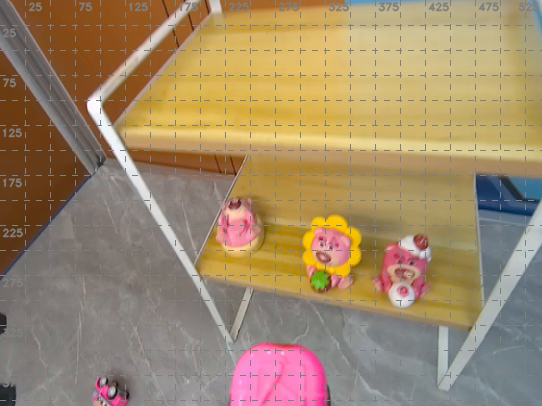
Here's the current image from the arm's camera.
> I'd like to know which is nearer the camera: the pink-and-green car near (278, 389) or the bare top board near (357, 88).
pink-and-green car
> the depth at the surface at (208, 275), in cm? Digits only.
38
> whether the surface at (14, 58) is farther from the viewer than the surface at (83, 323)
Yes
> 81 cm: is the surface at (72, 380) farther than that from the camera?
No
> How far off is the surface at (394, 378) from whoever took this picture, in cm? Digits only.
42
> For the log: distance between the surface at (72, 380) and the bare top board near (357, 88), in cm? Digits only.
53
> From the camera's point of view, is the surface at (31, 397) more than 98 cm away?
No
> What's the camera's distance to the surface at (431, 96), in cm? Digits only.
22
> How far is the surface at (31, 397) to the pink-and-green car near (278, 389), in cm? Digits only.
57
